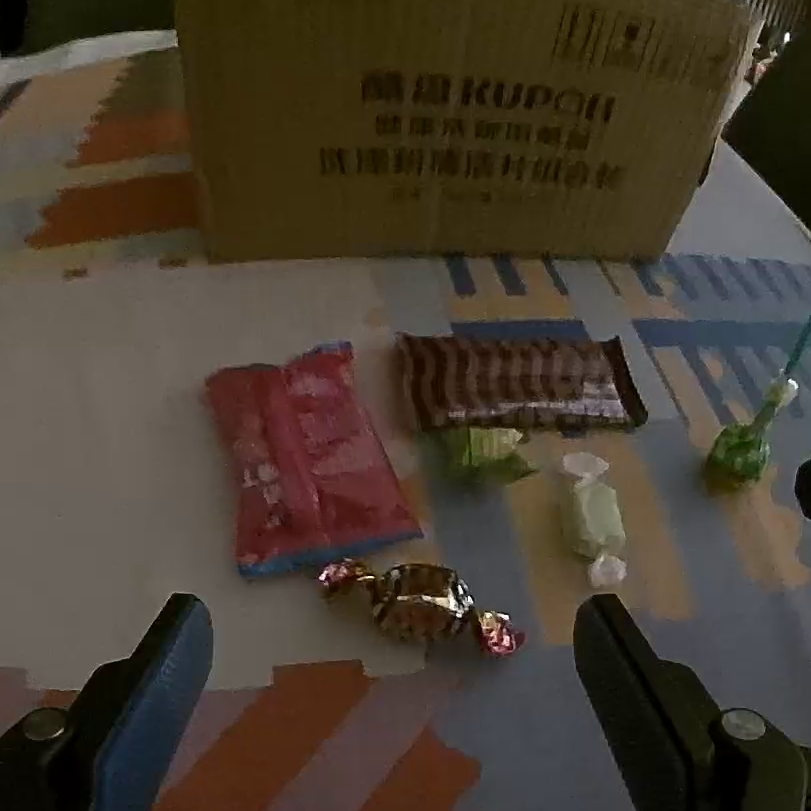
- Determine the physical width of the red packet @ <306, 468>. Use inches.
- 2.0 in
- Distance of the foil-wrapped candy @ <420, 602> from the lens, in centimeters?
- 16.2 cm
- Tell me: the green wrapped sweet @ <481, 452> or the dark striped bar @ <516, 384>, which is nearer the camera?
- the green wrapped sweet
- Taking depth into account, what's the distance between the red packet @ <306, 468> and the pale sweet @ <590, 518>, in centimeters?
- 9.3 cm
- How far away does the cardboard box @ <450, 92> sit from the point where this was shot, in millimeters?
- 207 mm
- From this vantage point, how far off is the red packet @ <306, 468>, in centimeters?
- 19.1 cm
